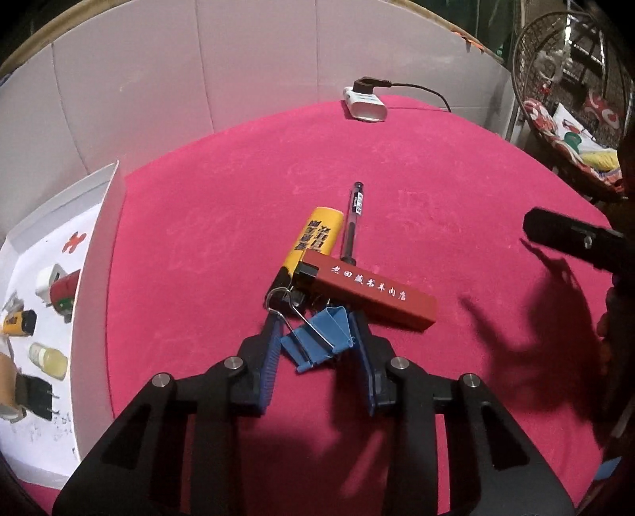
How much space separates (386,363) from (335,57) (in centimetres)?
46.4

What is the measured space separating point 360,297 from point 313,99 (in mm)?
389

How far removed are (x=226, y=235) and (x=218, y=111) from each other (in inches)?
9.28

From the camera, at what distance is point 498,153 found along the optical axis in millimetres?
281

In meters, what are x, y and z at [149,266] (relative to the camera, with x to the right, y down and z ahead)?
(-0.122, 0.005, 0.152)

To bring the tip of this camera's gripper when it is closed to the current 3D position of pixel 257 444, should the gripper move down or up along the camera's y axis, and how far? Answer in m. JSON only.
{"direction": "down", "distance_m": 0.050}

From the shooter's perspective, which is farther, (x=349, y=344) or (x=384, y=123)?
(x=384, y=123)

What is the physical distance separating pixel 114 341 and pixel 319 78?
451 millimetres

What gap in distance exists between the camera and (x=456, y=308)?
0.426ft

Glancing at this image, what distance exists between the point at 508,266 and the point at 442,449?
0.143 meters

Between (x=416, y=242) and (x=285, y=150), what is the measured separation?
0.575 feet

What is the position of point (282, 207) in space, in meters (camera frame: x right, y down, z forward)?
(-0.025, -0.041, 0.188)

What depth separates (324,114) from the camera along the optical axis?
0.332 metres

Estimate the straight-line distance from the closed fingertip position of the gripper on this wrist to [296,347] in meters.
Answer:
0.022

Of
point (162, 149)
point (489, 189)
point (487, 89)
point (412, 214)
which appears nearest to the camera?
point (412, 214)

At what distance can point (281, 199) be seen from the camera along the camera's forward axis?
0.638ft

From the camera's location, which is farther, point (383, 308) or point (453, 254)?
point (453, 254)

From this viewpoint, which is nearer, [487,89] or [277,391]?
[277,391]

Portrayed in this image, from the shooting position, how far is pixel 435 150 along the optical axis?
0.264m

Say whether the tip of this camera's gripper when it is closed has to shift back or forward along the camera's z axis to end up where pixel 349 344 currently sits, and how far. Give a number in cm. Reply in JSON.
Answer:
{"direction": "back", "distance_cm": 2.7}

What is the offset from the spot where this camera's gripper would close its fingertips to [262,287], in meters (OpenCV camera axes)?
(-0.030, -0.018, 0.011)

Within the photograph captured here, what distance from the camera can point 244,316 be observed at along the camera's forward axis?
0.426 ft

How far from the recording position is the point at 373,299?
0.375 feet

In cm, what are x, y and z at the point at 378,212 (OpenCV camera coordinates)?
(5.0, -3.7, 18.4)

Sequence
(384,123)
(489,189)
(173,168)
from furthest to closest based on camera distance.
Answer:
(384,123), (173,168), (489,189)

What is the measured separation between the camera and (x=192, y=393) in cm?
6.6

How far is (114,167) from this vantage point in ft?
0.640
